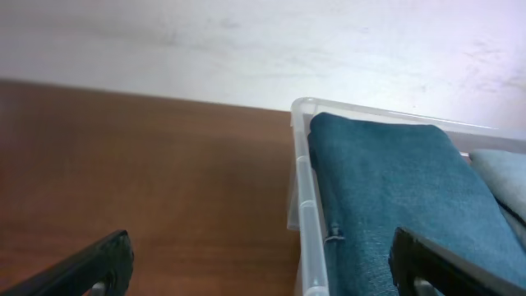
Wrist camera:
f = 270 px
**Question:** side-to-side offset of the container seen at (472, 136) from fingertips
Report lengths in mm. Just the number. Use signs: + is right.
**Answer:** 265

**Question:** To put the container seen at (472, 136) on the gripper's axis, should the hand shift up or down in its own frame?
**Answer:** down

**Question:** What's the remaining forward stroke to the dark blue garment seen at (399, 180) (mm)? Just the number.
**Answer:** 117

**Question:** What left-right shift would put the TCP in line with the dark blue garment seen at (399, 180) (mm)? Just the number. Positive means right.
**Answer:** 113

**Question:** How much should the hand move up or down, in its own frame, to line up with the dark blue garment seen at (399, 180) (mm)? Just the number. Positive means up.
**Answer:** -50

